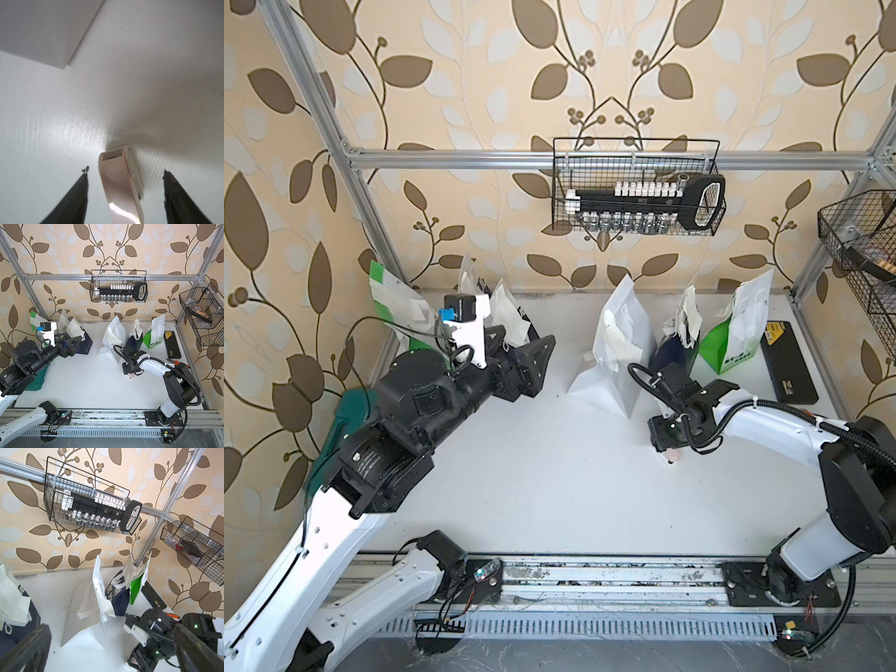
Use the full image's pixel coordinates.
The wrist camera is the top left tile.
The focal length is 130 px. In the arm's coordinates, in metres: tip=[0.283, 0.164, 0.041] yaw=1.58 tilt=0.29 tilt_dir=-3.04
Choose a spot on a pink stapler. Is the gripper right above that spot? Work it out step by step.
Pink stapler: at (116, 174)
Where the gripper would land: (125, 176)
Error right in the image ≈ -0.006 m
Error up in the image ≈ 0.001 m
Image right, in the arm's axes = (cos(yaw), sin(yaw)) = (cos(1.58), sin(1.58)) = (-0.009, 1.000)
Image up, in the arm's axes = (-sin(yaw), cos(yaw)) = (-1.000, -0.009)
Move = error right * image right + error up * image up = -0.006 * (-0.009, 1.000) + 0.001 * (-1.000, -0.009) = (-0.001, -0.006) m
Target = tip + move = (0.283, 0.164) + (-0.001, -0.006) = (0.282, 0.158) m
Length of the move = sqrt((-0.001)^2 + (-0.006)^2) = 0.006 m
Lined up (within 0.02 m)? 0.006 < 0.02, so yes
